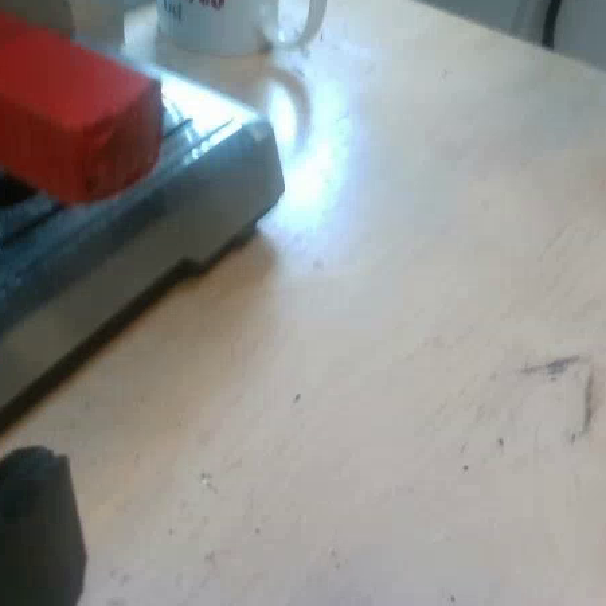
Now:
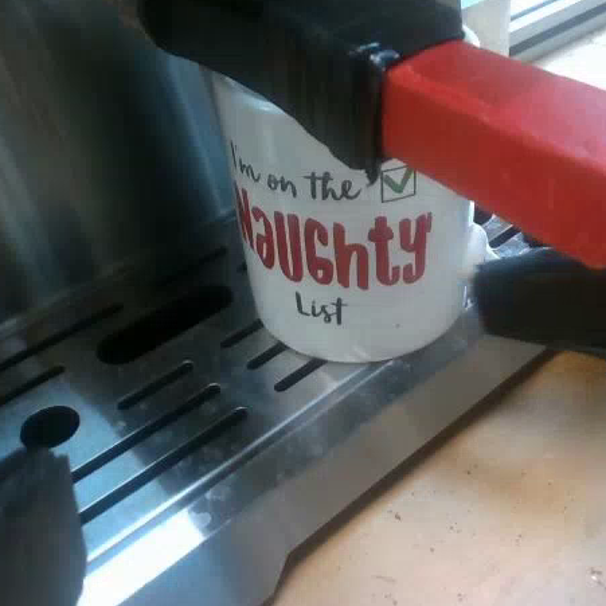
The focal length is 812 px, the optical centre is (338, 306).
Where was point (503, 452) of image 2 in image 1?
[123, 381]
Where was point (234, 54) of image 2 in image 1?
out of view
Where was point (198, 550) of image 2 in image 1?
out of view
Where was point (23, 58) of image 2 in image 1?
out of view
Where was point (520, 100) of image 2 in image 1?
out of view
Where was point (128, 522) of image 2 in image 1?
out of view
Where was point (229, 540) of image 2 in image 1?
out of view
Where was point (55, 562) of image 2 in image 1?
on the gripper
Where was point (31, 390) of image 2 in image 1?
out of view
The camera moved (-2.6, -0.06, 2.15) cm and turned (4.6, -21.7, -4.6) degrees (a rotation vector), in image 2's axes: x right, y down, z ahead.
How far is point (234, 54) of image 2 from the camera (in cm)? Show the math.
Same point in image 1: out of view, so can't triangulate
Depth ≈ 15.8 cm
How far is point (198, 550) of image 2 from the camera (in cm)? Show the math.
Same point in image 1: out of view, so can't triangulate
Depth ≈ 23.1 cm
